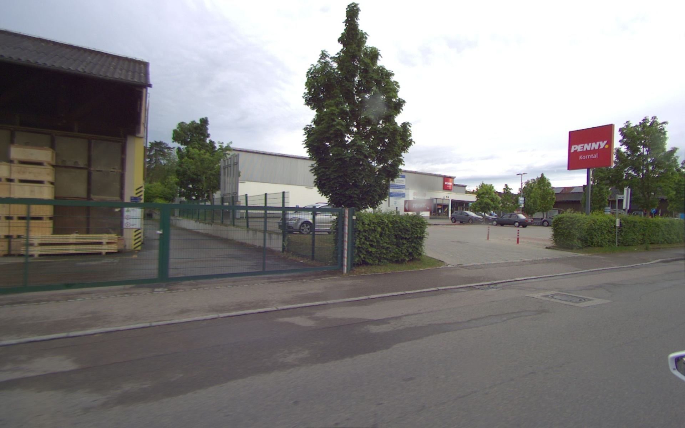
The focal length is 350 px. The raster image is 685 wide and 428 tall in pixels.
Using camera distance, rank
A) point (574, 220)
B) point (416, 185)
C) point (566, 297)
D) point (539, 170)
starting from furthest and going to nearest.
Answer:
point (416, 185) → point (539, 170) → point (574, 220) → point (566, 297)

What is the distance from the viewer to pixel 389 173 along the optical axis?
42.8ft

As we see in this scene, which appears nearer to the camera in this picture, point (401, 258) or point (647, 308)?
point (647, 308)

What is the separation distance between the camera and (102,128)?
1325cm

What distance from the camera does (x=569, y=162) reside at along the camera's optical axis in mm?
18892

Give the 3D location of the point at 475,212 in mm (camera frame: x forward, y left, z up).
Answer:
(41667, -15441, 436)

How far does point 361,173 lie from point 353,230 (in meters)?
2.92

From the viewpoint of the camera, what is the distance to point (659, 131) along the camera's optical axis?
20.7m

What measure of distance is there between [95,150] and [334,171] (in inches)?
355

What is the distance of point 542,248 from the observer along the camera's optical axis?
623 inches

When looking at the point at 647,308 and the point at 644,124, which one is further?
the point at 644,124

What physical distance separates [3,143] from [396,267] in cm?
1361

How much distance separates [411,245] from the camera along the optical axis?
1170 centimetres

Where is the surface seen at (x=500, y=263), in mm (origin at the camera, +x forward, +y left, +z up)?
(11870, -5254, -1503)

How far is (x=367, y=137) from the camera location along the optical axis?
12.0 metres

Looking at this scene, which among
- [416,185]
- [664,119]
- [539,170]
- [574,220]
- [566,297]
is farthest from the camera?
[416,185]

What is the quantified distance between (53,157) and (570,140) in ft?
77.1

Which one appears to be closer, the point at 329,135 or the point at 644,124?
the point at 329,135

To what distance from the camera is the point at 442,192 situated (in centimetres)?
5388

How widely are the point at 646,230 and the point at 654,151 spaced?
5.22 meters

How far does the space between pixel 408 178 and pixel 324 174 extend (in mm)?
46344

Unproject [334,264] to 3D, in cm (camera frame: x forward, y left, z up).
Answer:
(955, 29, -124)

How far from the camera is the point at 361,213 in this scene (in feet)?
34.1
